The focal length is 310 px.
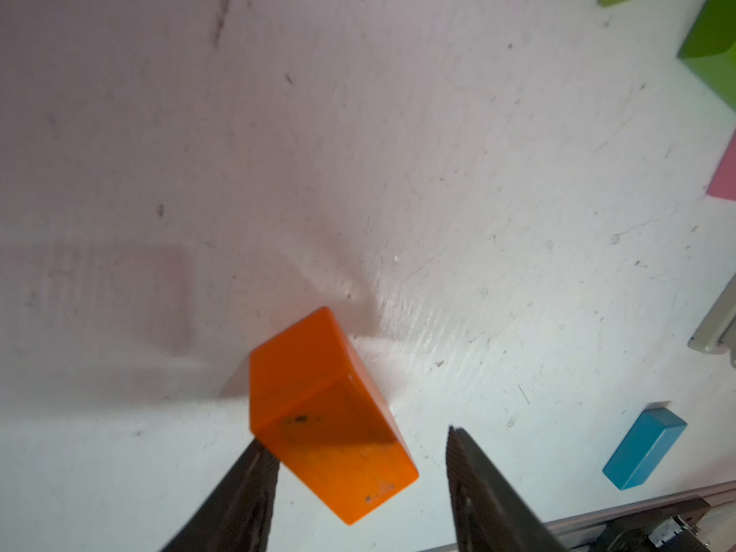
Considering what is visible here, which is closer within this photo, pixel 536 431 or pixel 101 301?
pixel 101 301

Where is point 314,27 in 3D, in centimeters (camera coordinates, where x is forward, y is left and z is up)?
(7.0, 1.2, 5.4)

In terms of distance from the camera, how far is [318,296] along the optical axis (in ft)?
0.326

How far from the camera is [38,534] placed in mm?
100

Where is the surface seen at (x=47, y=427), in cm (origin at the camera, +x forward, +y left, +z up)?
(8.7, 9.3, -4.1)

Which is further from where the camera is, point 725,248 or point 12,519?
point 725,248

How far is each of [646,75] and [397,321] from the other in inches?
4.57

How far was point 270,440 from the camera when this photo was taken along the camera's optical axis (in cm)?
8.0

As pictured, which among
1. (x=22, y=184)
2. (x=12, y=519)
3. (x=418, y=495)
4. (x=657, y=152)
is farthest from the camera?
(x=418, y=495)

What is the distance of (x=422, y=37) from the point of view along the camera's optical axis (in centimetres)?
7.8

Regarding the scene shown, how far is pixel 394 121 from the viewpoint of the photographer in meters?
0.085

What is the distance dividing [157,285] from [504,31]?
0.376 ft

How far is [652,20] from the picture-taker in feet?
0.324

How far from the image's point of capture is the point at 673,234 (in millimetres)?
149

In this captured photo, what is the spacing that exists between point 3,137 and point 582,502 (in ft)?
1.231

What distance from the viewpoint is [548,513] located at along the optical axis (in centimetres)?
24.4

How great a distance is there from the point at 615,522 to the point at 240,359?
396 millimetres
